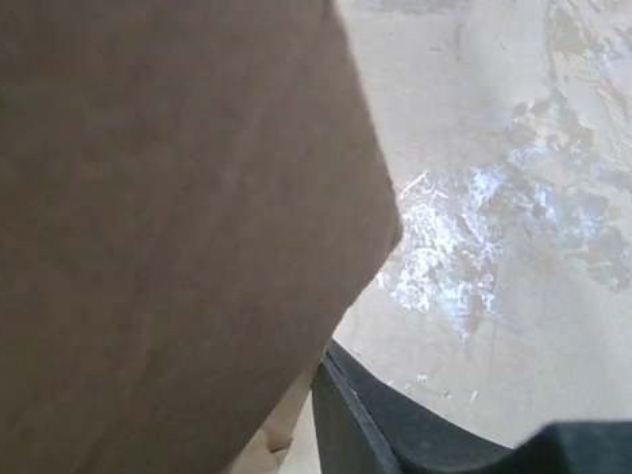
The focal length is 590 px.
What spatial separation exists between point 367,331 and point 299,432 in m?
0.062

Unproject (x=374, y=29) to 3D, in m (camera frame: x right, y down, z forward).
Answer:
(0.039, -0.141, 0.402)

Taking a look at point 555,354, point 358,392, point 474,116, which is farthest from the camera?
point 474,116

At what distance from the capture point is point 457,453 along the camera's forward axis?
0.248 feet

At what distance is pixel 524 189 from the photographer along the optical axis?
0.348 metres

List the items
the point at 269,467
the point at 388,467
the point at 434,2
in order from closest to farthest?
the point at 388,467
the point at 269,467
the point at 434,2

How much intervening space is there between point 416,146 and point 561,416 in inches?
6.52

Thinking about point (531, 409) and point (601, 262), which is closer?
point (531, 409)

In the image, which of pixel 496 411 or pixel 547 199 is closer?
pixel 496 411

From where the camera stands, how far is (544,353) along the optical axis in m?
0.306

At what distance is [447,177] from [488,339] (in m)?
0.097

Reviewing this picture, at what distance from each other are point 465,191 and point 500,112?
62 mm

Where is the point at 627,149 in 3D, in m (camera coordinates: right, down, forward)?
(0.180, -0.051, 0.361)

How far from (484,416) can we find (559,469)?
271 mm

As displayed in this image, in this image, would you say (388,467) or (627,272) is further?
(627,272)

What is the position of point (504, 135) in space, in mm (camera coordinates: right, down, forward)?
(111, -61, 364)

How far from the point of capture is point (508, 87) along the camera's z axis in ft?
1.250

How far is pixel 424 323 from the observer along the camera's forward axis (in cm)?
31.1

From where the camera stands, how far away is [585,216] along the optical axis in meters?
0.340

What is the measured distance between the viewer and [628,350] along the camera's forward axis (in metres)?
0.307

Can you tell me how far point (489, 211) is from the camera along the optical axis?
341 millimetres

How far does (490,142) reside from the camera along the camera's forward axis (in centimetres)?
36.2

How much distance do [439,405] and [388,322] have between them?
0.156 ft
